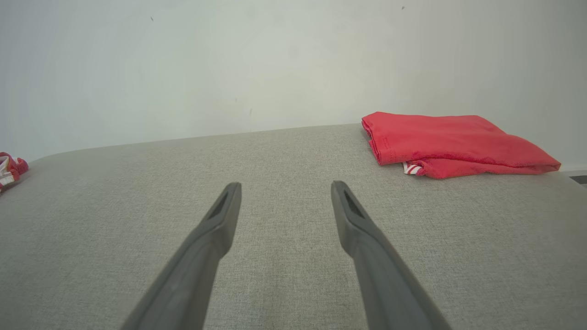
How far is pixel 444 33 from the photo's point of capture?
491mm

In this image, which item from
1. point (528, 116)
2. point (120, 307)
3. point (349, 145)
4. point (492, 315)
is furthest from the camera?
point (528, 116)

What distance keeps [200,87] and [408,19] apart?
51.4 centimetres

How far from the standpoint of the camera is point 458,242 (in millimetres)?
196

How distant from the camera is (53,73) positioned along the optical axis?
571 mm

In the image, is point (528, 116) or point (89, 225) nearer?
point (89, 225)

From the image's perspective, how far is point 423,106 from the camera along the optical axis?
22.62 inches

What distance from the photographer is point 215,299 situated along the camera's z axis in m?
0.180

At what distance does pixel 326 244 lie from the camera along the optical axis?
20.9 centimetres

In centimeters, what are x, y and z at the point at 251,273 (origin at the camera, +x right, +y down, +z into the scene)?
(-3.7, 7.9, 19.5)

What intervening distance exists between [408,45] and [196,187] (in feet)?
1.797

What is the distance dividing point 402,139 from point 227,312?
0.284 metres

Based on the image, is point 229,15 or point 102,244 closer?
point 102,244

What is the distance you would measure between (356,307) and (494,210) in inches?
6.90

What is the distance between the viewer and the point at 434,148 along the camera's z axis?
27.5 cm

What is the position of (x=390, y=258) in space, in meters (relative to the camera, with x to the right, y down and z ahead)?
(0.030, 0.024, 0.069)

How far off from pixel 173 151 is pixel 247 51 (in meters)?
0.304

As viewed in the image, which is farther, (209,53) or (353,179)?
(209,53)

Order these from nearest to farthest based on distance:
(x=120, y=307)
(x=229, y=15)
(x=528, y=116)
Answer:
(x=120, y=307) → (x=229, y=15) → (x=528, y=116)

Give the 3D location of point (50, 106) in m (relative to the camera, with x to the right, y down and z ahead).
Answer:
(-0.712, -0.221, 0.619)

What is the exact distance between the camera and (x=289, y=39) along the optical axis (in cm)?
51.3

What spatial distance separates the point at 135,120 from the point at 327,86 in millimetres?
545

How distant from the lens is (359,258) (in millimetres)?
78
